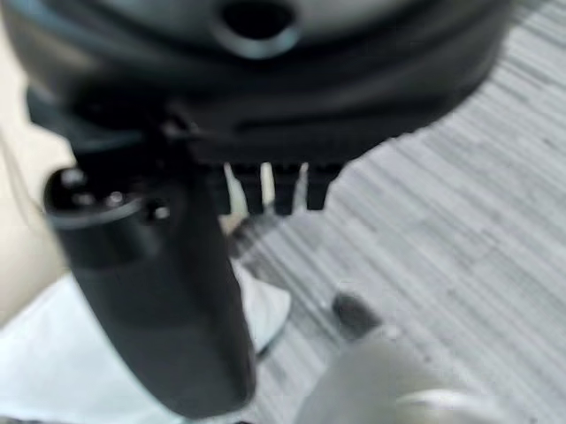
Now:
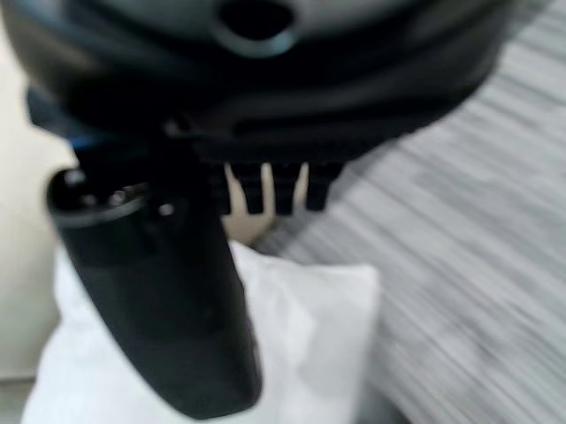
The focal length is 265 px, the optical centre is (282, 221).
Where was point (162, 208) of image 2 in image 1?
on the gripper
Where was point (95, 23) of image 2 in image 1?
on the gripper
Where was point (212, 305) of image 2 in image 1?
on the gripper
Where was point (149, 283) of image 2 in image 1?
on the gripper
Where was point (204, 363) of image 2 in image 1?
on the gripper
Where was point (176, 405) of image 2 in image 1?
on the gripper
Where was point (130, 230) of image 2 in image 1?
on the gripper
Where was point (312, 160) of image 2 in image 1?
on the gripper
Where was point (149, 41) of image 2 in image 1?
on the gripper
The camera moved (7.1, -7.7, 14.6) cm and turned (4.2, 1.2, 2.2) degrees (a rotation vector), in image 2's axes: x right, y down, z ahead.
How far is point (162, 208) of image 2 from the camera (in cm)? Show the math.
Match in image 1: it moves with the camera, so can't triangulate
Depth by eye ~ 6.4 cm
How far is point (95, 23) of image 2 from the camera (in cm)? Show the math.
Match in image 1: it moves with the camera, so can't triangulate
Depth by eye ~ 3.9 cm
